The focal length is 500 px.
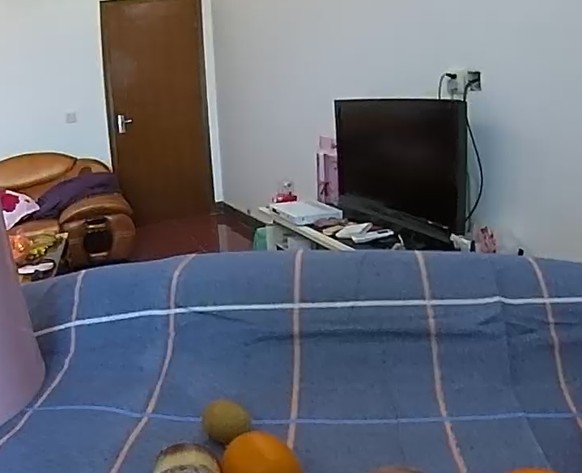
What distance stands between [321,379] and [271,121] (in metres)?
3.05

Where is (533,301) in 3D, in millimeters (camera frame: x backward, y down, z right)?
(-316, 39, 170)

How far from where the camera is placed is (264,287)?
345 millimetres

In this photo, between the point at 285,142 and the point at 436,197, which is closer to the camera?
the point at 436,197

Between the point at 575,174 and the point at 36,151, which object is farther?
the point at 36,151

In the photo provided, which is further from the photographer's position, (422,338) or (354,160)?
(354,160)

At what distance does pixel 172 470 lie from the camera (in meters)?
0.19

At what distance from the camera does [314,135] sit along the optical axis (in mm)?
2696

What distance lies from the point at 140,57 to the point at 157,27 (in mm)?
304

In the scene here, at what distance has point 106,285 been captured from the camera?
37.0cm

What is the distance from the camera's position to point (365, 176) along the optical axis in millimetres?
2012

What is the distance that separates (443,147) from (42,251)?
164.1 cm

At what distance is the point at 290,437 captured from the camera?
0.26 metres

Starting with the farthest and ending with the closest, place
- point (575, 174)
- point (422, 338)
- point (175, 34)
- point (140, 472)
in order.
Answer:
point (175, 34) > point (575, 174) > point (422, 338) > point (140, 472)

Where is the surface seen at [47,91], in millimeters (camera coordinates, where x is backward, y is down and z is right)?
(-3663, -1298, -1980)

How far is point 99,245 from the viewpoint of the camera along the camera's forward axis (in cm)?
304.4

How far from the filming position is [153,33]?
3.97 m

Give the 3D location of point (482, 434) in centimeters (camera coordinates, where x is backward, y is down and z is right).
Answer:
(-24.4, 10.6, 10.8)

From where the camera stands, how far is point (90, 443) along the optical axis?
0.811 ft

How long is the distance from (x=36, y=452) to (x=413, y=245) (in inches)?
59.46

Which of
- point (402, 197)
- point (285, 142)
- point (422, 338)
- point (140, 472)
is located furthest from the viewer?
point (285, 142)

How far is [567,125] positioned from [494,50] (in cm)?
38.0

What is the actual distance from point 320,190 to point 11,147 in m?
2.73
